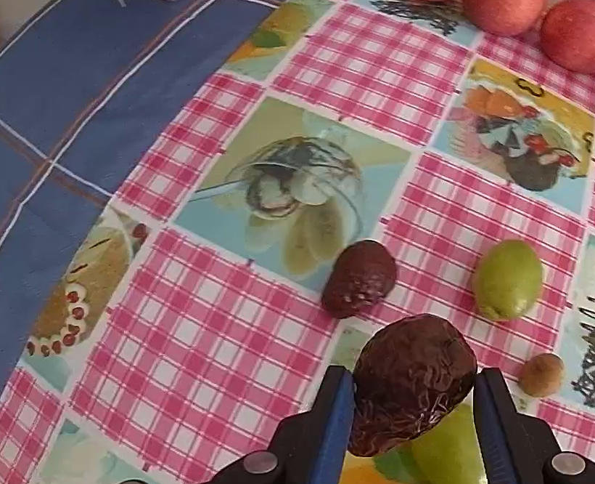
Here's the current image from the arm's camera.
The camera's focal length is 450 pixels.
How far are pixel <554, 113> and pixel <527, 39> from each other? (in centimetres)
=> That's roughly 10.6 cm.
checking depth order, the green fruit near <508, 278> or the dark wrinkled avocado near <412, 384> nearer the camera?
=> the dark wrinkled avocado
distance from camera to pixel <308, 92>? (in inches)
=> Looks like 12.2 in.
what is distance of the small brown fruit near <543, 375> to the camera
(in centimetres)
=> Roughly 20.1 cm.
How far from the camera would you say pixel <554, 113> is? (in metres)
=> That's 0.297 m.
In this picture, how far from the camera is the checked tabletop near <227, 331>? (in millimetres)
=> Around 239 mm.
